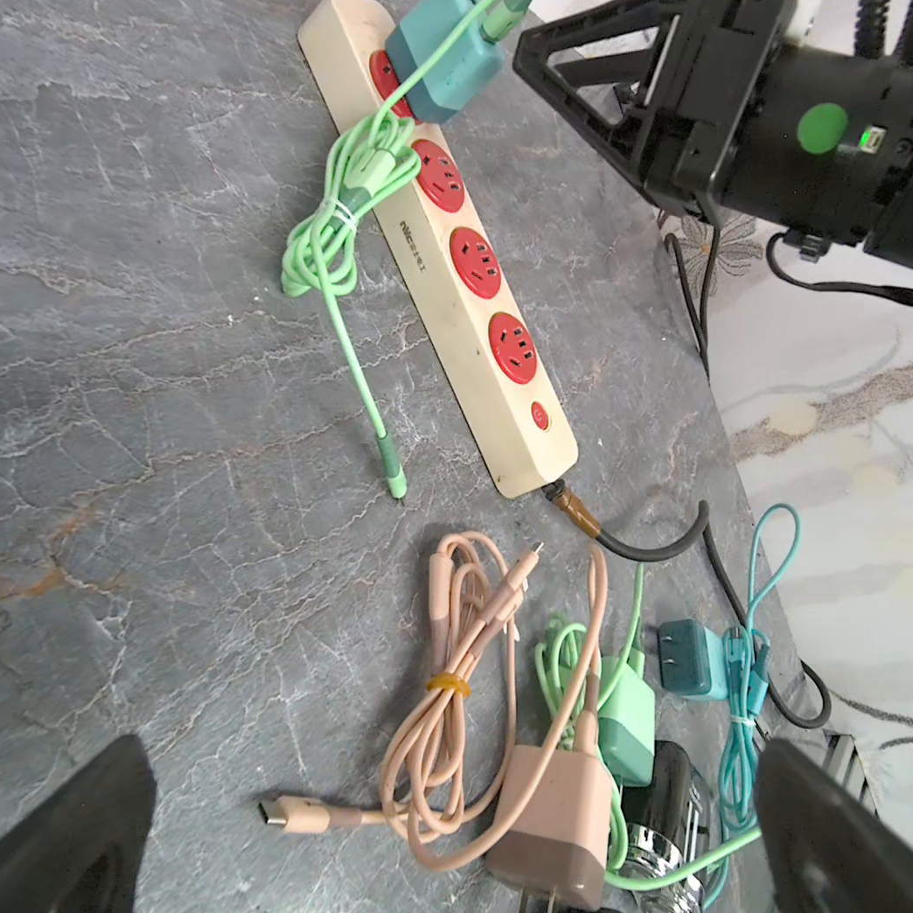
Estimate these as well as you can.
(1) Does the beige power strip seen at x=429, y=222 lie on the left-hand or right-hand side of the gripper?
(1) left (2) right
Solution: 1
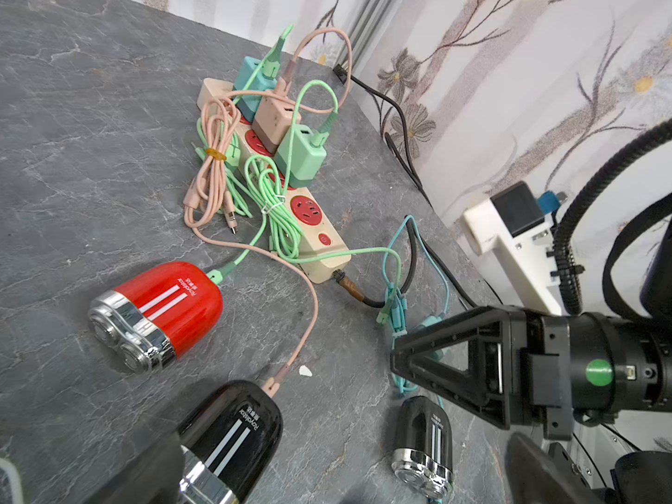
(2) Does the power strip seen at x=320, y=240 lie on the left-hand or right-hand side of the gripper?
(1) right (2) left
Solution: 2
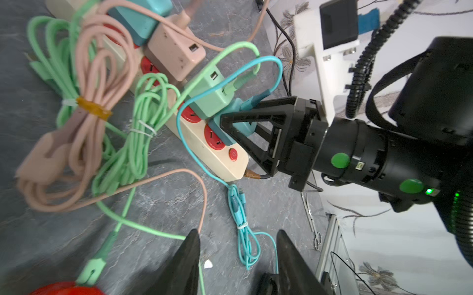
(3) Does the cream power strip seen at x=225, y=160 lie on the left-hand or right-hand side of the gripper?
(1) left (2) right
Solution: 1
